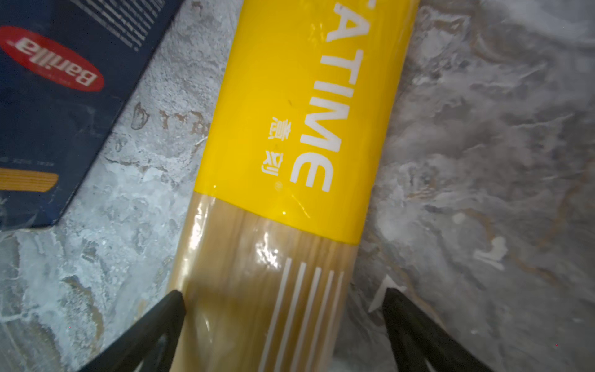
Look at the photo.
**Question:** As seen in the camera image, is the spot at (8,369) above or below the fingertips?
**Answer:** below

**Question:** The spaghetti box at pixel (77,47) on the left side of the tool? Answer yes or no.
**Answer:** yes

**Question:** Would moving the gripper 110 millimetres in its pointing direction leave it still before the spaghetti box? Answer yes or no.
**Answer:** no

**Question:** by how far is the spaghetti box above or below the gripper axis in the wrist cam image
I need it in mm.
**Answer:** up 97

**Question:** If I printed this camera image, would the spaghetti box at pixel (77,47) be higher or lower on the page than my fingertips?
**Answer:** higher

